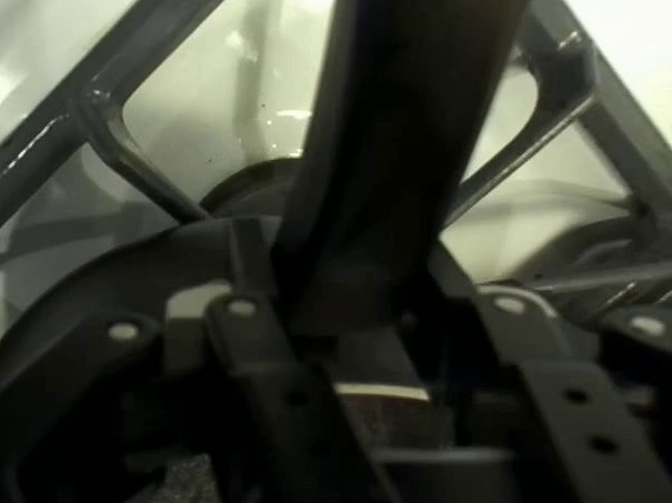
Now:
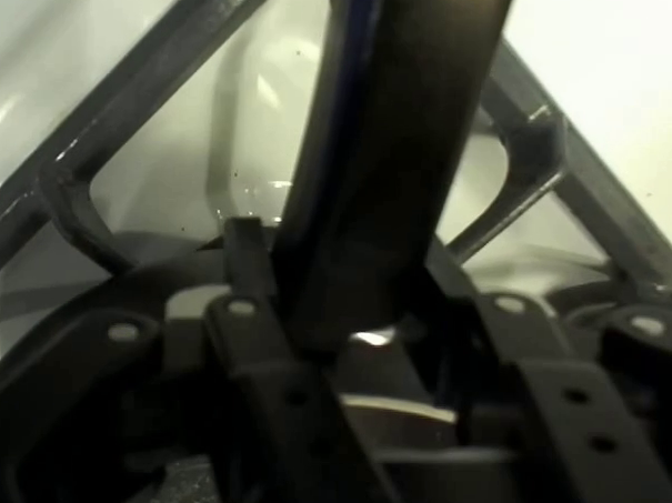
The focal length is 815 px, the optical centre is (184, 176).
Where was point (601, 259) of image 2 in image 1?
[622, 193]
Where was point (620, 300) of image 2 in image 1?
[638, 235]
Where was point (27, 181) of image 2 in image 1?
[61, 103]
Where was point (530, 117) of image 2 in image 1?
[561, 43]
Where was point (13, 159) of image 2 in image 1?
[47, 82]
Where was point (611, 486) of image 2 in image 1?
on the gripper
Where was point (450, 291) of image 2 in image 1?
on the gripper
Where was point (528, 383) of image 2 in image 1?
on the gripper
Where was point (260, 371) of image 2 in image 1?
on the gripper
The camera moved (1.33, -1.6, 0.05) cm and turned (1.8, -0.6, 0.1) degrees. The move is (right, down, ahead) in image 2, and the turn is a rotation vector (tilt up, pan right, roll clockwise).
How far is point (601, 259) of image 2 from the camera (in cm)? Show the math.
Same point in image 1: (622, 193)
Lens distortion: small
With the camera's turn undone = (622, 193) rotated by (-1.8, 0.6, -0.1) degrees = (634, 218)
Parallax in y = 218 - 259 = -41 px
Pixels from centre = 218 - 176 = 42 px
Depth = (focal length * move down - pixels from centre * move ahead) / parallax = (815 * (-1.6) - 42 * 0.05) / (-41) = (-1304 - 2.1) / (-41) = -1306.1 / (-41) = 31.9 cm
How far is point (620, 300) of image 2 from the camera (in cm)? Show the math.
Same point in image 1: (638, 235)
Lens distortion: small
With the camera's turn undone = (638, 235) rotated by (-1.8, 0.6, -0.1) degrees = (651, 260)
Parallax in y = 260 - 300 = -40 px
Pixels from centre = 260 - 176 = 84 px
Depth = (focal length * move down - pixels from centre * move ahead) / parallax = (815 * (-1.6) - 84 * 0.05) / (-40) = (-1304 - 4.2) / (-40) = -1308.2 / (-40) = 32.7 cm
